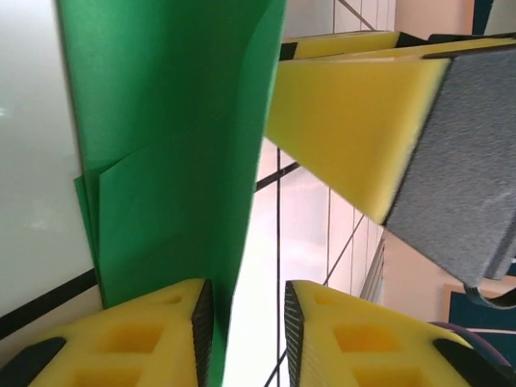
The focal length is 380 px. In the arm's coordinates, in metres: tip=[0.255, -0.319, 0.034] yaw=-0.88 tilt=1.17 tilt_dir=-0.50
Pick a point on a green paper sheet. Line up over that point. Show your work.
Green paper sheet: at (171, 7)
Where the gripper would land: (229, 292)
Gap right in the picture ≈ -0.004 m
Gap up in the picture ≈ 0.069 m
Picture right, in the arm's axes = (cos(yaw), sin(yaw)) = (cos(-0.88), sin(-0.88)) = (0.637, -0.771)
Picture up, in the arm's axes = (-sin(yaw), cos(yaw)) = (0.771, 0.637)
Move = gap right × picture right + gap up × picture up = -0.004 × (0.637, -0.771) + 0.069 × (0.771, 0.637) = (0.051, 0.047) m
Target = tip + move = (0.255, -0.319) + (0.051, 0.047) = (0.306, -0.272) m
Distance to move = √(0.051² + 0.047²) = 0.069 m
Lined up before moving (within 0.02 m)? 0.069 ≥ 0.02, so no
